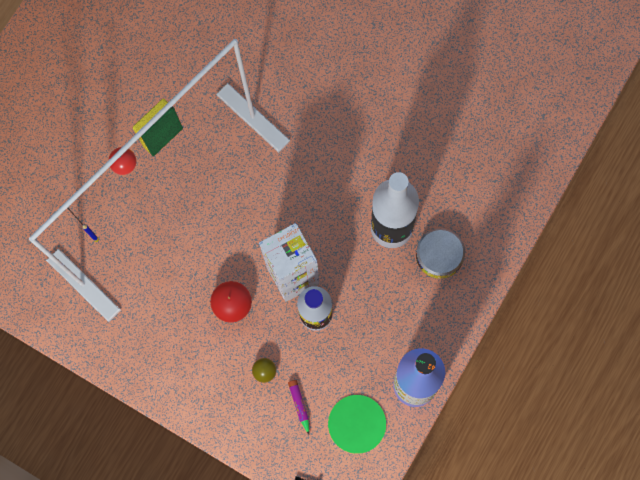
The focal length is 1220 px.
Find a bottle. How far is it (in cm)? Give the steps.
Location: (418, 377)
Edge pixels: (397, 370), (441, 385)
Size in pixels = √((441 − 397)² + (385 − 370)²) = 46 px
Physical size ≈ 7.2 cm
Depth = focal length × physical size / size in pixels = 1220 × 7.2 / 46 = 191.0 cm
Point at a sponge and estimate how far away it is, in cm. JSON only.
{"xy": [159, 128], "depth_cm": 188.7}
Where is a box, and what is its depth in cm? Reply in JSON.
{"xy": [290, 261], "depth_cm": 195.7}
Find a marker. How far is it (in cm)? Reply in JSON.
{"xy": [299, 404], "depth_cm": 209.2}
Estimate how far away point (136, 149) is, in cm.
222.0
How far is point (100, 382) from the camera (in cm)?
212.5
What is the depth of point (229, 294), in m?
2.088
